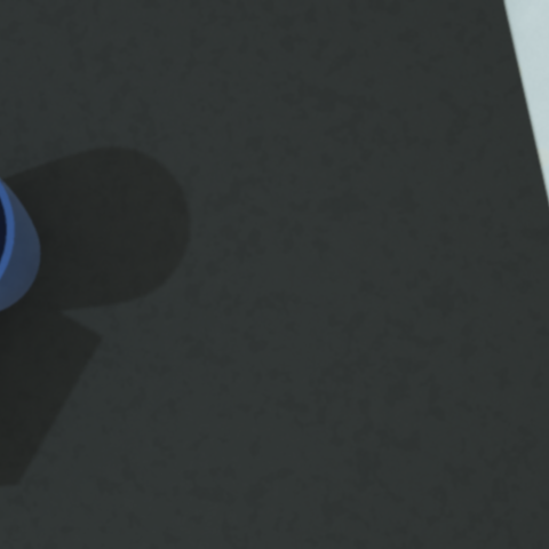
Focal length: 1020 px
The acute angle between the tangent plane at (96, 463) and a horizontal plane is 0 deg.
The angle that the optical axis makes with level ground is 85 deg.
